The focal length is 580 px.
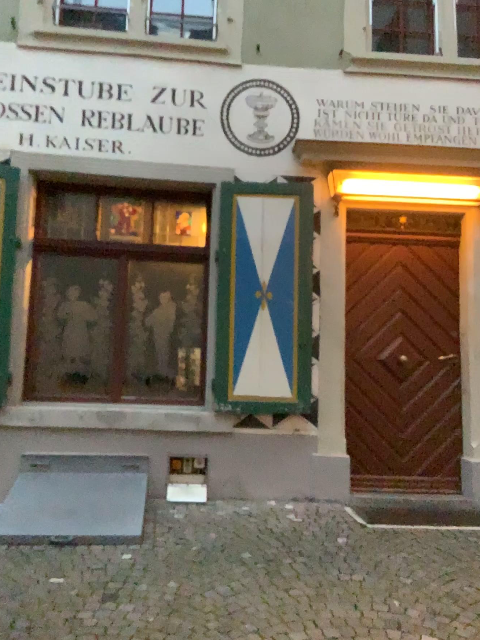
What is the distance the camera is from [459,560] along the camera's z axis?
342cm

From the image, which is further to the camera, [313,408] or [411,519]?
[313,408]

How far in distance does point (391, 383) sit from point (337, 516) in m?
1.35

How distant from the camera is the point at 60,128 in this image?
4.87 meters

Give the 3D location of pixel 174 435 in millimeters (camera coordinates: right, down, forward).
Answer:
(-526, 929, 4699)

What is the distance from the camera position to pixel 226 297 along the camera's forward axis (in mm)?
4758

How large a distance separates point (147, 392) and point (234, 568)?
6.35ft

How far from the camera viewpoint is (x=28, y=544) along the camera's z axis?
358 cm

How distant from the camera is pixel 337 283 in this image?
4953mm

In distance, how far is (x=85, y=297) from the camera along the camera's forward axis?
194 inches

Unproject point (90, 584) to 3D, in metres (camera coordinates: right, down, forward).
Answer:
(-0.79, 1.39, 3.09)

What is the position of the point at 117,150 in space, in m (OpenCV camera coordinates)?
(-1.02, -1.42, 4.81)

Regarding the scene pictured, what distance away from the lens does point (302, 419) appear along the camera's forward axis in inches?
187

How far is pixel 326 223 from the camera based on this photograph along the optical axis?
4.95 meters

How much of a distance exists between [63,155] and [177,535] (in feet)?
10.2

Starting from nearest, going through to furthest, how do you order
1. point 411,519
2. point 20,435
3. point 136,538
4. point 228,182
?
point 136,538 → point 411,519 → point 20,435 → point 228,182

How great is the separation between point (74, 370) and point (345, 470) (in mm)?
2381

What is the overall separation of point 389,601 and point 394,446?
2109 millimetres

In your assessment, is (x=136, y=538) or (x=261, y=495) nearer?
(x=136, y=538)

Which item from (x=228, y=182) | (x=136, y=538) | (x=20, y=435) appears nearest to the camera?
(x=136, y=538)

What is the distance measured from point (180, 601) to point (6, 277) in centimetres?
294

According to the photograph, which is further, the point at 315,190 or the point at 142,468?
the point at 315,190

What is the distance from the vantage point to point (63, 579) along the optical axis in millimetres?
3143
